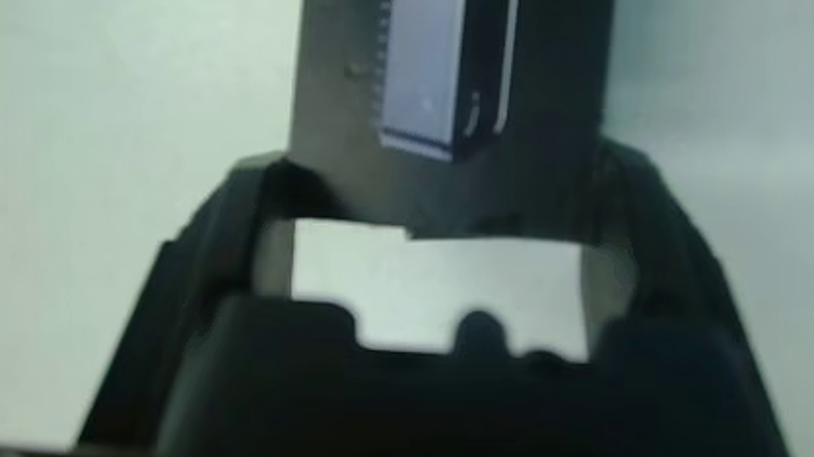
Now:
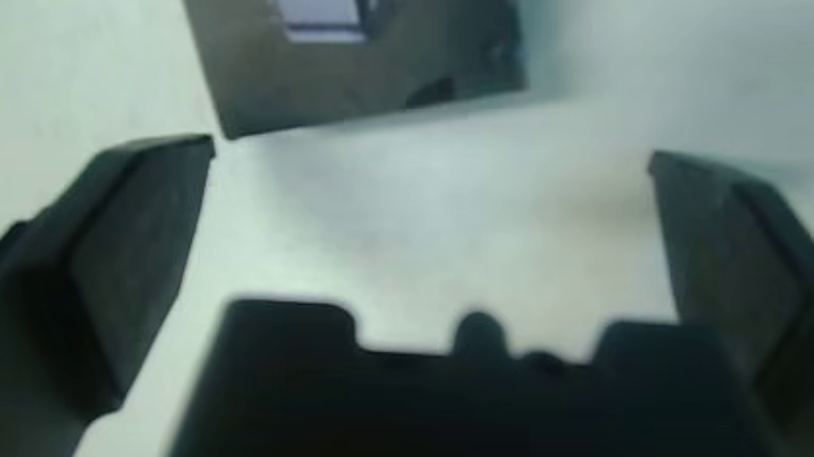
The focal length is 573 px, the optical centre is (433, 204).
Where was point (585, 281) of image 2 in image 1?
hidden
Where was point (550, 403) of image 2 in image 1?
on the gripper
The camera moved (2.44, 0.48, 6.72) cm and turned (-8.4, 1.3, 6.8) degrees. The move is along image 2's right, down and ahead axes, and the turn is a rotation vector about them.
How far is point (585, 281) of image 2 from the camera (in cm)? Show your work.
Same point in image 1: hidden, so can't triangulate
Estimated depth ≈ 12.6 cm
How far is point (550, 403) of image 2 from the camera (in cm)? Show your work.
Same point in image 1: it moves with the camera, so can't triangulate
Estimated depth ≈ 5.1 cm
